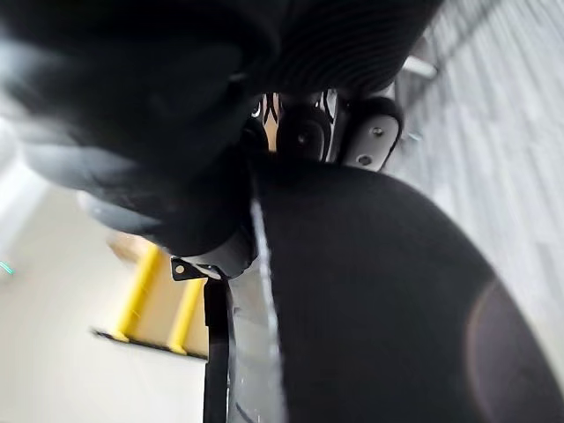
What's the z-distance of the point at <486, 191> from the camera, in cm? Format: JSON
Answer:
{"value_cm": 84.6}
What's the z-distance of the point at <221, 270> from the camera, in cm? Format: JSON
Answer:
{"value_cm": 9.0}
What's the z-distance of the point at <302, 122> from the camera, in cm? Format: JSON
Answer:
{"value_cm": 9.2}
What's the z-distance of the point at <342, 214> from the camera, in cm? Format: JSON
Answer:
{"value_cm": 8.2}
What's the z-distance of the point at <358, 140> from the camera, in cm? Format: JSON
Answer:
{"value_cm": 9.0}
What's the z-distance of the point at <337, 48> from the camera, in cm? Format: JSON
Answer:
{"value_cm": 5.7}
